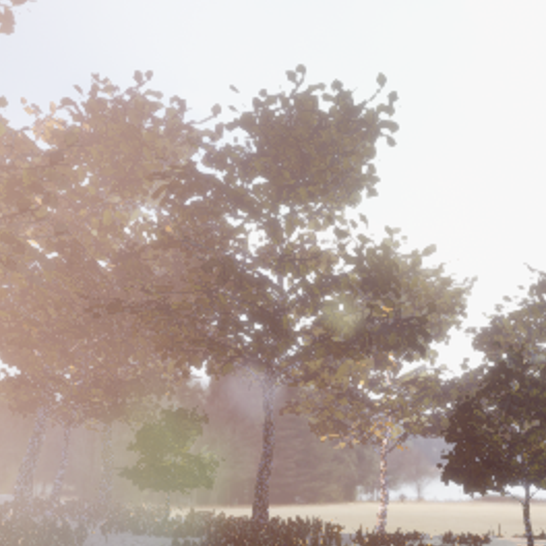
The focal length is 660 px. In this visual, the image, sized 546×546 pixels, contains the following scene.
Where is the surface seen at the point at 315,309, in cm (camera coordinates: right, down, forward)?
(229, 205, 3424)

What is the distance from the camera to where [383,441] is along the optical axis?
50.9 metres

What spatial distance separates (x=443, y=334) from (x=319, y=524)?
19174 mm

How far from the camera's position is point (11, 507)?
5034cm

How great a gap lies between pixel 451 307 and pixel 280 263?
2176 centimetres

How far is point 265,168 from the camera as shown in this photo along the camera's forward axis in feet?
133

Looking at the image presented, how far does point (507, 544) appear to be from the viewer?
112ft

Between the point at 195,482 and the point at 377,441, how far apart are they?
62.4 feet

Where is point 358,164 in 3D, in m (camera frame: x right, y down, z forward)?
(5.05, -5.99, 38.77)

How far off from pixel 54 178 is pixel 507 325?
101 feet

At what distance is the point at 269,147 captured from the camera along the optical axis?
39068 millimetres

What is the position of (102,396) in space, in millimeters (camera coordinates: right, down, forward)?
(-13638, 10219, 53379)

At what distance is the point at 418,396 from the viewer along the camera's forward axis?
48612mm

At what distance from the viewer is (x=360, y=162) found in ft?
127

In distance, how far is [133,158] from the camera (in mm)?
55379

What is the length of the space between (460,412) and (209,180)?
20062 mm

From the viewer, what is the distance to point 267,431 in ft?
129
